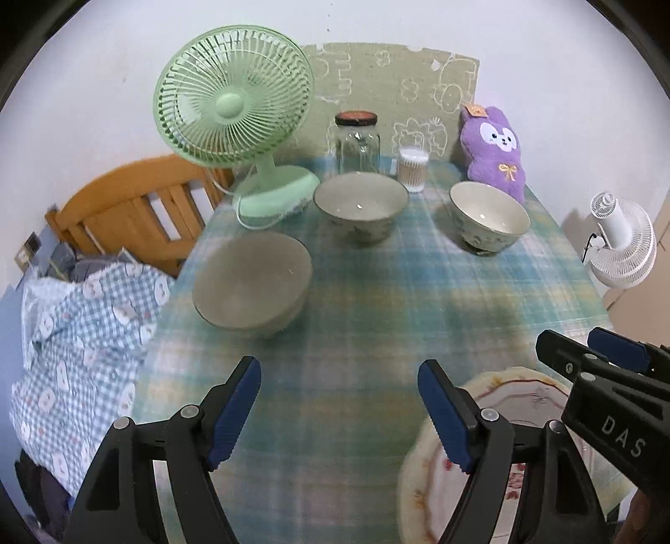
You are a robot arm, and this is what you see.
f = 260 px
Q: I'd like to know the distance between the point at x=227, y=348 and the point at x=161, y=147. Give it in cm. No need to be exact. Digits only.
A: 56
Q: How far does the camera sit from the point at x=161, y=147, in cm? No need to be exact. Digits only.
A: 46
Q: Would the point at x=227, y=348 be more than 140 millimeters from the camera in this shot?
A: Yes.
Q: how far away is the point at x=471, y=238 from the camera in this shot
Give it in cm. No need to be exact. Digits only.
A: 30
